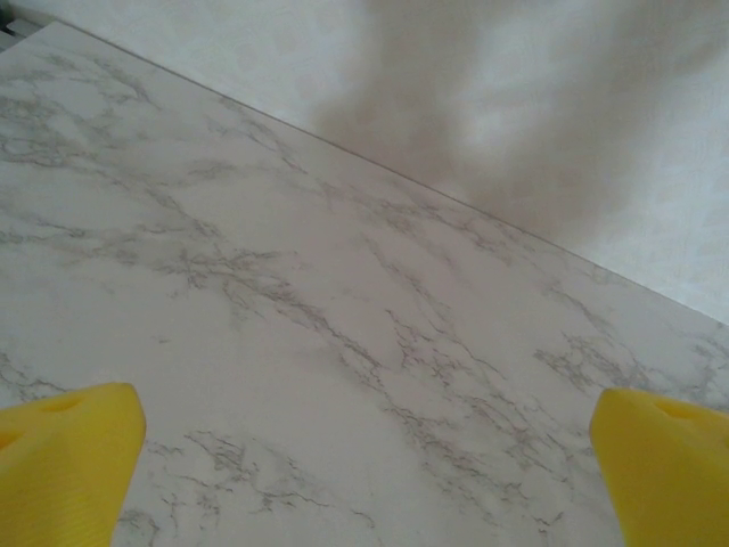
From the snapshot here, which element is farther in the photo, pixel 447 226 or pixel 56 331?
pixel 447 226

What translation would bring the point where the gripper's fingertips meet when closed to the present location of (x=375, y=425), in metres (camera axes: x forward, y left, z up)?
(0.231, -0.008, -0.083)

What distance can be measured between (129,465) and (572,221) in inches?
20.42

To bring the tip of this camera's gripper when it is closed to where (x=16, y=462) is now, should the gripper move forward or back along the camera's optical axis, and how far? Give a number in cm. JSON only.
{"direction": "back", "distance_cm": 3.1}

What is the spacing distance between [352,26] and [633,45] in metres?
0.237

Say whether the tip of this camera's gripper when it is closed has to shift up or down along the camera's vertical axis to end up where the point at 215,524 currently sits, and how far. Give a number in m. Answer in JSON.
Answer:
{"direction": "down", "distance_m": 0.117}

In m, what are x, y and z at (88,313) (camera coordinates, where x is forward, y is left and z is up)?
(0.295, 0.184, -0.028)

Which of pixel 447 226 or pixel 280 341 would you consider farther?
pixel 447 226

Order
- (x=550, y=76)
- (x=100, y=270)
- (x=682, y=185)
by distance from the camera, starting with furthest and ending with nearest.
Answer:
(x=682, y=185) > (x=550, y=76) > (x=100, y=270)

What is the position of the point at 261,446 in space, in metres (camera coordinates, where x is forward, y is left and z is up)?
(0.289, 0.066, -0.114)

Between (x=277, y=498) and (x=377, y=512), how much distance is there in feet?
0.222

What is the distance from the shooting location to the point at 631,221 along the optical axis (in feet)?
1.625

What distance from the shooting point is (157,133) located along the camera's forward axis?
0.407 meters

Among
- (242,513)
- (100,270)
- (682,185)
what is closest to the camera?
(242,513)

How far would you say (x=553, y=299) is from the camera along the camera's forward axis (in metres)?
0.484

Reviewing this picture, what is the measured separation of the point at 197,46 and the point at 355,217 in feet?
0.757

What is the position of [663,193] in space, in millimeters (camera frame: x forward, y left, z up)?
(461, -314, 82)

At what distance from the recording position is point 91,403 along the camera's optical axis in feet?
0.265

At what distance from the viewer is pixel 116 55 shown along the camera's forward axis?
0.445 metres

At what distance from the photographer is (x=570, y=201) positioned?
1.612 ft

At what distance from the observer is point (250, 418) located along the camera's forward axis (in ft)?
0.973

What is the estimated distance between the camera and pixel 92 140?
1.235 ft

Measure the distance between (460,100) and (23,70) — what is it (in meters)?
0.397

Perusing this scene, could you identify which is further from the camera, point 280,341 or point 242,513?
point 280,341

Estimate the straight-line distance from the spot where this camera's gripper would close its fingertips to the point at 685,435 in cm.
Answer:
5.6

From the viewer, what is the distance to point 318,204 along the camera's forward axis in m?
0.432
